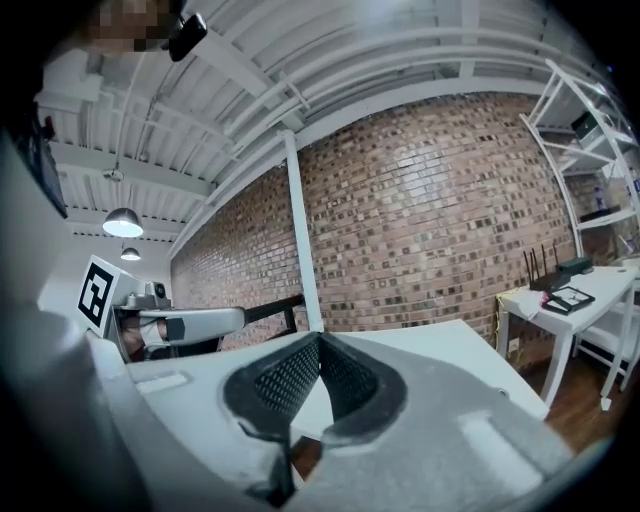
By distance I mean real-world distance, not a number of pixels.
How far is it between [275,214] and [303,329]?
1121mm

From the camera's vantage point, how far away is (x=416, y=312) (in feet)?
2.79

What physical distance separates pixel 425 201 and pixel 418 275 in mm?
492

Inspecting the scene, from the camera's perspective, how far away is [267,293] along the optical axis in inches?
57.07

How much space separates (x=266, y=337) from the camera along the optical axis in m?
1.43

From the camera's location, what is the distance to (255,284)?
5.050ft

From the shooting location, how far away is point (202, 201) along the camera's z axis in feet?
8.07

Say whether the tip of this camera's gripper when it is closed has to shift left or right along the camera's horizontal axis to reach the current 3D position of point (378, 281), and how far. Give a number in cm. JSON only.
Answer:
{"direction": "right", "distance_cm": 40.1}

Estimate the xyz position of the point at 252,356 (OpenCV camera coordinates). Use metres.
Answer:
(-0.036, 0.052, 0.068)

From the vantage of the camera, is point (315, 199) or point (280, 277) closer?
point (315, 199)

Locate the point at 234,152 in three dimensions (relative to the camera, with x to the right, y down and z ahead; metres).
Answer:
(-0.973, -1.196, 1.377)

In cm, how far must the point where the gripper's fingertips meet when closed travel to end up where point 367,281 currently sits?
97.3

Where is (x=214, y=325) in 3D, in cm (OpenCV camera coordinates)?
(-9.7, 6.3, 11.6)

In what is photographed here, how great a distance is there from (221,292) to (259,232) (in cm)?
111.8

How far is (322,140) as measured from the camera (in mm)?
1240

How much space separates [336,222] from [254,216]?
39.70 inches

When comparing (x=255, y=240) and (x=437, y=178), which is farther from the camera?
(x=255, y=240)

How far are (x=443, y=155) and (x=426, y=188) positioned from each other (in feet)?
1.04

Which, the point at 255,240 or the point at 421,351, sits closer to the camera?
the point at 421,351

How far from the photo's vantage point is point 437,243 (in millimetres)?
813

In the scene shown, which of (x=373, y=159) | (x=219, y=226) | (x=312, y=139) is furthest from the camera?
(x=219, y=226)

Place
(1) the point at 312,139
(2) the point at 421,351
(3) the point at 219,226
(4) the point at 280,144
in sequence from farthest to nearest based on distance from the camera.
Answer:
(3) the point at 219,226 > (4) the point at 280,144 > (1) the point at 312,139 > (2) the point at 421,351

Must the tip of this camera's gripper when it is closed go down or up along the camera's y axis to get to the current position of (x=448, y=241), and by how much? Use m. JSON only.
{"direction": "up", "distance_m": 0.155}

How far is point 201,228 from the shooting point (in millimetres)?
2380

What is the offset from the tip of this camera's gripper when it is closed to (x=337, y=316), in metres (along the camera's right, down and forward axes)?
(0.138, 0.395, 0.994)

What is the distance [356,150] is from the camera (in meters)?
1.08

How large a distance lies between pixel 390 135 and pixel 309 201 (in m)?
0.88
